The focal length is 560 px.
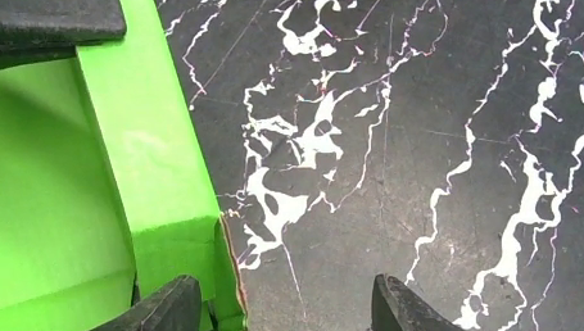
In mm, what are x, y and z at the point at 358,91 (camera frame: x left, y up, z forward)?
(-31, 33, 260)

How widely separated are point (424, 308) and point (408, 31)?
0.19 metres

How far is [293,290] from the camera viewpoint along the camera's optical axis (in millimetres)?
219

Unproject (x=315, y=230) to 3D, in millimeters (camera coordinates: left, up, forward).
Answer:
(-10, -27, 230)

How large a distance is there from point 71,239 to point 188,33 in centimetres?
10.8

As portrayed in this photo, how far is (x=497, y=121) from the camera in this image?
0.858ft

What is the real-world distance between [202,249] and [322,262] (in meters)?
0.09

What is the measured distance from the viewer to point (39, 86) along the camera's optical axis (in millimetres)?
226

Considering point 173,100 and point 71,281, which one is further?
point 71,281

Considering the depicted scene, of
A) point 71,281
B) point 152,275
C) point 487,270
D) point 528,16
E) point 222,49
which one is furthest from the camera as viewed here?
point 528,16

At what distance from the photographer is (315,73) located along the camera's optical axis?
0.26m

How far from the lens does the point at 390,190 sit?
24.1cm

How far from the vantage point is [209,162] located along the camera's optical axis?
23.8 centimetres

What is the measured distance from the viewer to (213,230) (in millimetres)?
142

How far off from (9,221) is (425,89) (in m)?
0.19

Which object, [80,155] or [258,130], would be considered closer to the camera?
[80,155]

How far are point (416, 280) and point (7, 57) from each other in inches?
6.50

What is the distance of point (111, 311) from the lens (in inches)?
8.00

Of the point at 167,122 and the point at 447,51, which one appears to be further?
the point at 447,51

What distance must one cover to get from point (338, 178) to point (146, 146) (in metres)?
0.12

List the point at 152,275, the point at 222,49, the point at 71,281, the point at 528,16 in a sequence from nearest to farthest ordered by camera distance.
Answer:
1. the point at 152,275
2. the point at 71,281
3. the point at 222,49
4. the point at 528,16

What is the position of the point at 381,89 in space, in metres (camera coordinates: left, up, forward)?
(-0.042, 0.035, 0.262)

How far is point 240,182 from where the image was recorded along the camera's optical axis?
0.24 m
